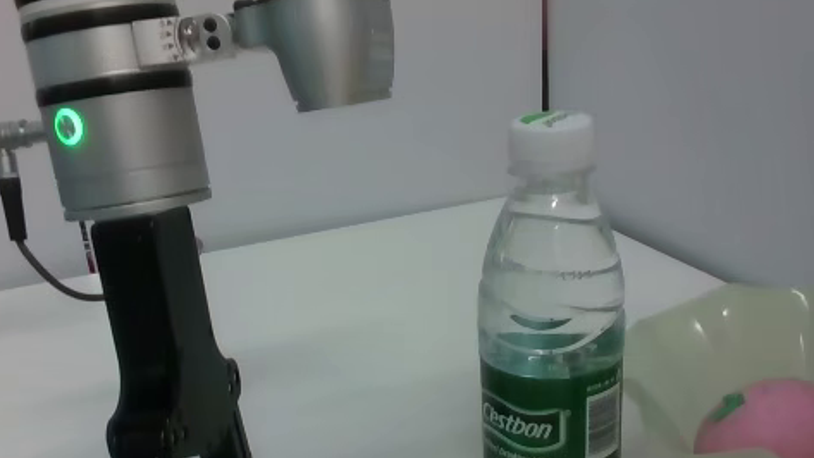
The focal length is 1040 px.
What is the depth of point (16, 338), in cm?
71.2
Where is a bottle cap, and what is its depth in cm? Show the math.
Position in the image: (549, 142)
Opposite edges: (510, 143), (592, 143)
Size in pixels = 592 - 510 = 82 px
Physical size ≈ 3.1 cm
Distance from the camera = focal length · physical size / size in pixels = 1040 · 3.1 / 82 = 39.3 cm
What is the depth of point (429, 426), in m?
0.558
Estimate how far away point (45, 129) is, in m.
0.363
